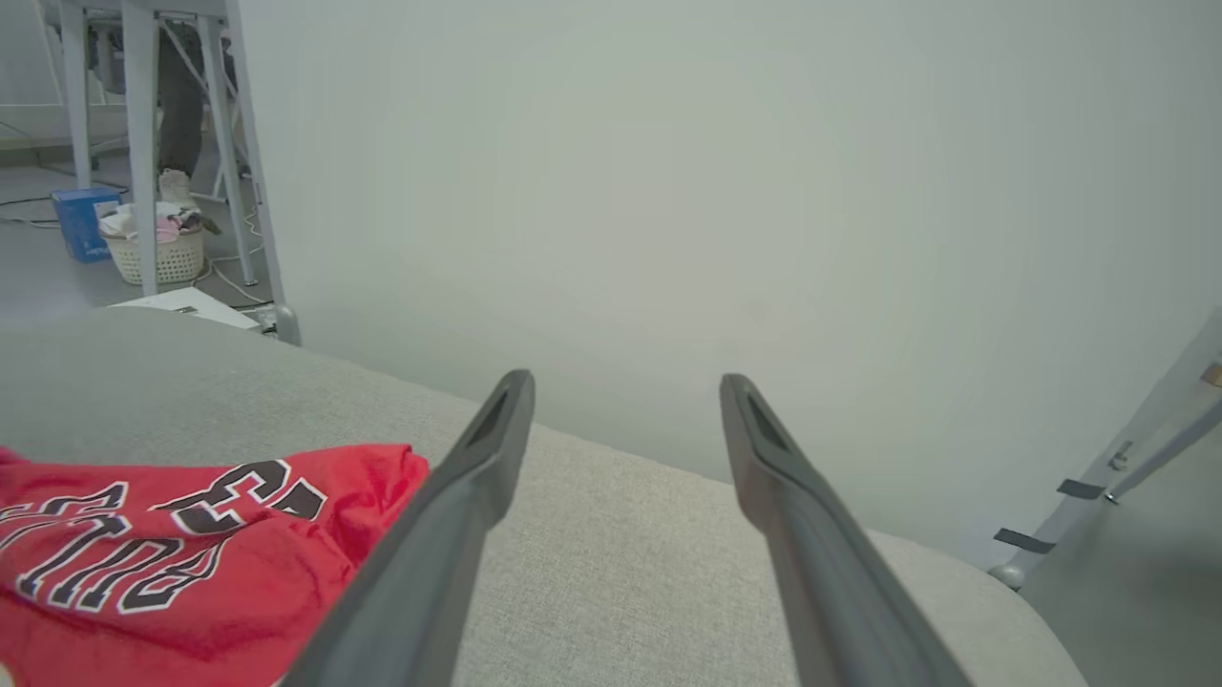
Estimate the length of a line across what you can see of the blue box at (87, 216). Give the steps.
Real size ≈ 21.6 cm
Endpoints: (85, 189), (91, 262)
Apparent size = sqrt((91 - 85)^2 + (262 - 189)^2) = 73 px
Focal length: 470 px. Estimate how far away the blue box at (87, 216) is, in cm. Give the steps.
Distance = focal length * real size / apparent size = 470 * 21.6 / 73 = 139.1 cm
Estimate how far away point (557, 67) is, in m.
0.50
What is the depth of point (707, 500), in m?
0.43
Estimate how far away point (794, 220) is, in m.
0.49
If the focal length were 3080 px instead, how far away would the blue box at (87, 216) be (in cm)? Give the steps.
Distance = focal length * real size / apparent size = 3080 * 21.6 / 73 = 911.3 cm
